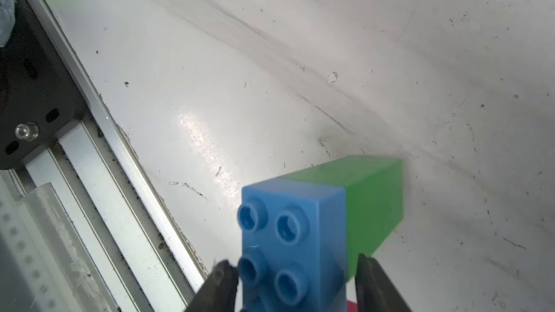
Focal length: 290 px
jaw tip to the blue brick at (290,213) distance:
2.6 centimeters
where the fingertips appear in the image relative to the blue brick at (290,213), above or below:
below
